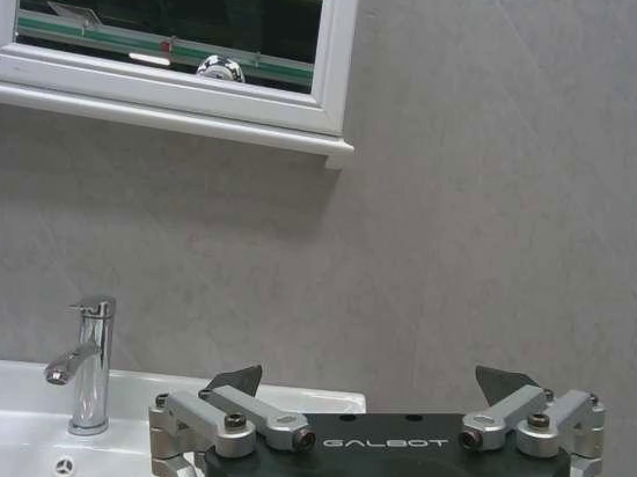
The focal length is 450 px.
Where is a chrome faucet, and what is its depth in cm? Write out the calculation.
Position in the image: (89, 366)
Edges: (74, 433), (82, 301)
Apparent span = sqrt((82 - 74)^2 + (433 - 301)^2) = 132 px
Real span: about 18.8 cm
Distance from the camera = focal length * real span / apparent span = 450 * 18.8 / 132 = 64.1 cm
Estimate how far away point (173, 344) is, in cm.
71.0
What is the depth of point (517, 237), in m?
0.780
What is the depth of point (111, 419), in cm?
67.1
